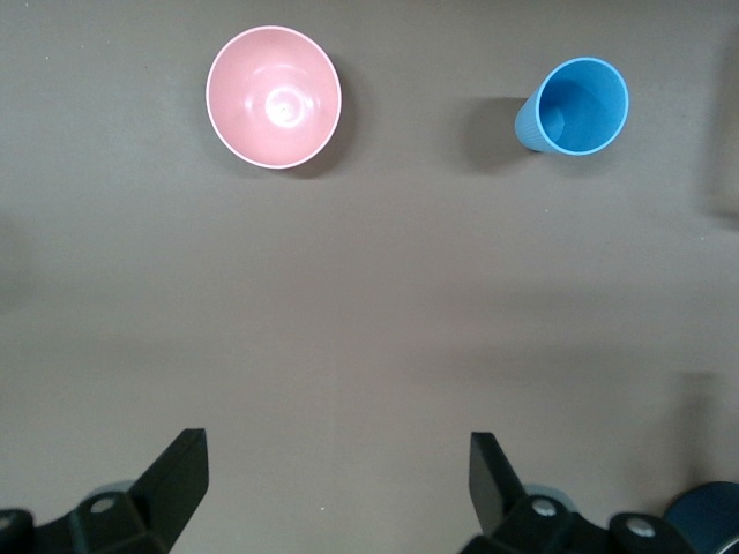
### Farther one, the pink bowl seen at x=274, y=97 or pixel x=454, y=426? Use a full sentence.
Between pixel x=454, y=426 and the pink bowl seen at x=274, y=97, the one that lies farther from the camera is pixel x=454, y=426.

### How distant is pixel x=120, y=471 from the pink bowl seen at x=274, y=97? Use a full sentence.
Measured in 3D, the distance from the pink bowl seen at x=274, y=97 to pixel x=120, y=471 is 51.0cm.

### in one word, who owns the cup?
unknown

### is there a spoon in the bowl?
no, it's empty

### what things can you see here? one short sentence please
there's a pink bowl, a blue cup, two black gripper parts and part of a dark blue round object on a grey surface.

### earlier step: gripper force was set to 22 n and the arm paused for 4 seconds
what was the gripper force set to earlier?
22 n

